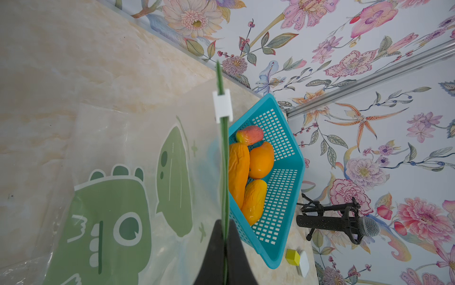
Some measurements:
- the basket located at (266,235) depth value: 38 cm
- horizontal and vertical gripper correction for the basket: right: 10 cm and down: 27 cm
